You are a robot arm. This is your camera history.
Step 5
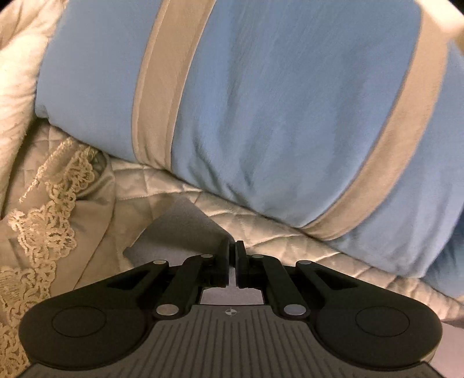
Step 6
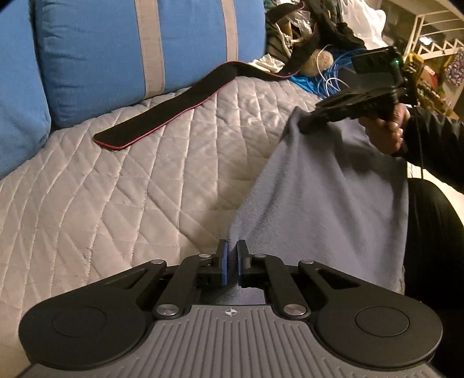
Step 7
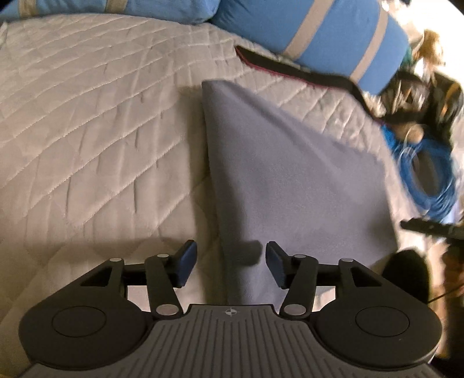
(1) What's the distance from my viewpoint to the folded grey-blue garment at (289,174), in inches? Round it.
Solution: 8
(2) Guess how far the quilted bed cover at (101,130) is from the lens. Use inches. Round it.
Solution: 7
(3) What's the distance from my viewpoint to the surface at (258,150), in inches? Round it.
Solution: 8
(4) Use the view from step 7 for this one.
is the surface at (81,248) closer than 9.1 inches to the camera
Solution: yep
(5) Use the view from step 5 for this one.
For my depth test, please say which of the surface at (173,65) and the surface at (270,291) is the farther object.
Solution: surface at (173,65)
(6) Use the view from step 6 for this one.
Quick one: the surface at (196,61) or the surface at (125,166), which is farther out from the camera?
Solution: surface at (196,61)
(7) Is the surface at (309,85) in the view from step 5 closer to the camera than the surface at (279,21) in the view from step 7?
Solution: yep
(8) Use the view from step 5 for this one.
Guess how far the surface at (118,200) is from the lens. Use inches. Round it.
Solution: 8
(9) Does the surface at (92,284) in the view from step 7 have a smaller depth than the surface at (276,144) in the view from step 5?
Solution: yep
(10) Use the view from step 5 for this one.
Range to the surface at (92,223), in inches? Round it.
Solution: 7
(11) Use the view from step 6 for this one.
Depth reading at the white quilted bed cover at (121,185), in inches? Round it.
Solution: 9
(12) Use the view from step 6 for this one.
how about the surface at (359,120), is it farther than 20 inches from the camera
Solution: nope
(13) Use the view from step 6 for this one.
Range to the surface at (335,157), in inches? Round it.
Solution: 11
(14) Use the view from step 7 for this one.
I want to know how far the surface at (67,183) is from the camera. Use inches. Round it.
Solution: 6
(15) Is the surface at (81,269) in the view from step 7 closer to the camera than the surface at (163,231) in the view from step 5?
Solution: yep
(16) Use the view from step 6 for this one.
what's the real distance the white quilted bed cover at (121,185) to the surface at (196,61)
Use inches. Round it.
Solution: 12
